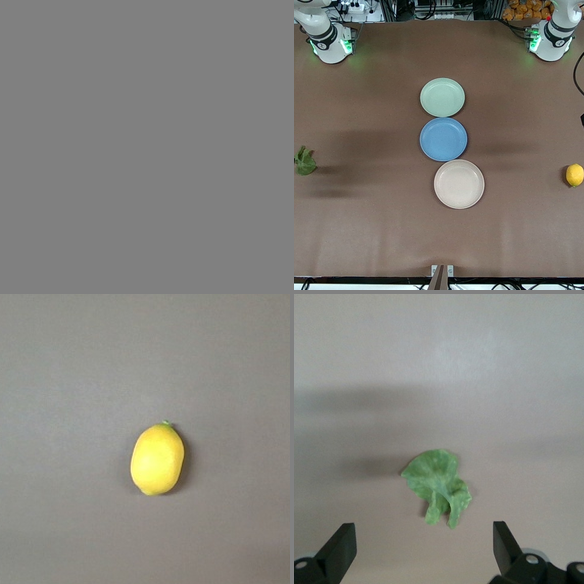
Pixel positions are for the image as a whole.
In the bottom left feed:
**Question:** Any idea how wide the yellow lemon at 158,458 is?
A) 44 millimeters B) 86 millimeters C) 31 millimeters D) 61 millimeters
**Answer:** D

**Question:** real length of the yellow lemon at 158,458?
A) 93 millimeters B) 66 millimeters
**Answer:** A

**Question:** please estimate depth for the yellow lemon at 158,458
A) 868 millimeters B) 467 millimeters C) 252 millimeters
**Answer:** B

